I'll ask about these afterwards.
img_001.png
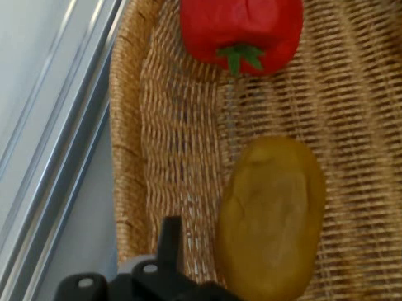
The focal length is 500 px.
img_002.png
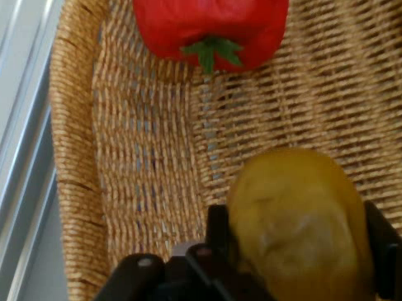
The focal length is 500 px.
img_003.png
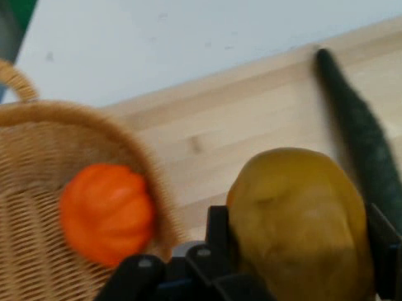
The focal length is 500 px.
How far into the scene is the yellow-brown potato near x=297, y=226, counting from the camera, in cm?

15.4 cm

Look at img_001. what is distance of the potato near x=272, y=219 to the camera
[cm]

24.7 cm

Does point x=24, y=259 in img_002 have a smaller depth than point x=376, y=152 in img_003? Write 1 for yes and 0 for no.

1

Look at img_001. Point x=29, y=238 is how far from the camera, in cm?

40.2 cm

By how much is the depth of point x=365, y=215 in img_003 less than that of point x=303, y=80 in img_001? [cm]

16.0 cm

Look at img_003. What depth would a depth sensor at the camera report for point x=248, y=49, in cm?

57.3 cm

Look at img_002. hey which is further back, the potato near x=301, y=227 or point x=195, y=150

Point x=195, y=150

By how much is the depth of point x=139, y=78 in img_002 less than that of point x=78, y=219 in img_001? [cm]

12.9 cm

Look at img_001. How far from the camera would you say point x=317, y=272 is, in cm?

28.6 cm

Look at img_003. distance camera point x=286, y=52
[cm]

55.5 cm

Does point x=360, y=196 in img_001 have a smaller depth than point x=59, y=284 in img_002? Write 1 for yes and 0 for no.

1

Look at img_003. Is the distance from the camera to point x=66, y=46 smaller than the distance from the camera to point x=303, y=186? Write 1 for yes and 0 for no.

0

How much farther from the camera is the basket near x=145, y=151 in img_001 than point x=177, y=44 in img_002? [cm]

5.8 cm

